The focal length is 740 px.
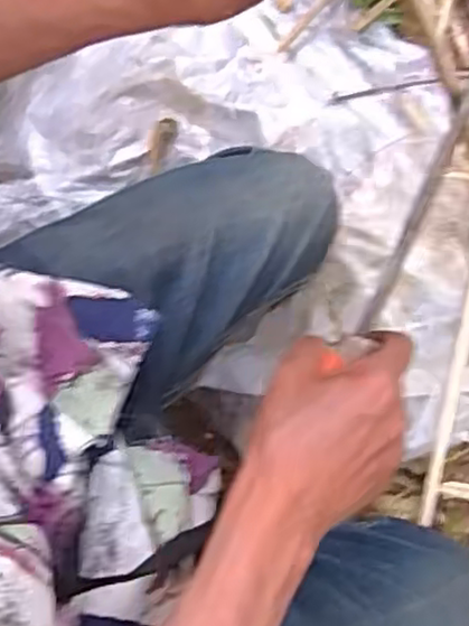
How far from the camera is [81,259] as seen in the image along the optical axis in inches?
20.27

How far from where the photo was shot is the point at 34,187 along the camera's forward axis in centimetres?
76.8

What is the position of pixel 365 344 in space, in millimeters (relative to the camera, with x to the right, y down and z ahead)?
(72, 16, 396)

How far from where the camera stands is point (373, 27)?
761mm

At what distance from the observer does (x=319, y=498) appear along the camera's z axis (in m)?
0.37

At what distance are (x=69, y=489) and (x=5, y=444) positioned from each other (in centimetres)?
9.3

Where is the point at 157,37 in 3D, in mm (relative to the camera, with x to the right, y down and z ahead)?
(-78, -291, 781)

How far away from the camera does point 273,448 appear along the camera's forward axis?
1.205 ft

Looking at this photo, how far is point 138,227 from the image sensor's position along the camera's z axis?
1.784 feet

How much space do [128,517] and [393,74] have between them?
0.53 m

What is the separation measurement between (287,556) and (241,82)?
54.6 cm

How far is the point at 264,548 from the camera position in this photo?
351 millimetres

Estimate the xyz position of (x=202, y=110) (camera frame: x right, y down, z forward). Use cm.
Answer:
(-3.0, -21.0, 76.4)

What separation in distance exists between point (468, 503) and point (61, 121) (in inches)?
21.32

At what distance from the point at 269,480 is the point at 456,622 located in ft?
0.84

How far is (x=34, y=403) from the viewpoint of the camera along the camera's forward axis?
40.0cm

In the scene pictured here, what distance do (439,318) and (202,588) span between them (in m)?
0.41

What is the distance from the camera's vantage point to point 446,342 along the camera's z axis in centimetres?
67.0
